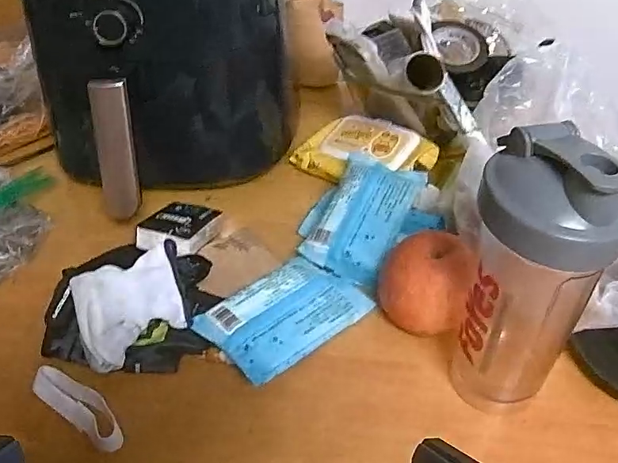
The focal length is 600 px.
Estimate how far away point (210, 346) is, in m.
0.42
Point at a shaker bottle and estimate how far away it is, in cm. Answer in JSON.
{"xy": [537, 272], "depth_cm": 27.3}
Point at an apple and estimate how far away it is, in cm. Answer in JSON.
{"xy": [426, 284], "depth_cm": 39.2}
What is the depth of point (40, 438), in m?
0.39
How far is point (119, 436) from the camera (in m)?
0.38
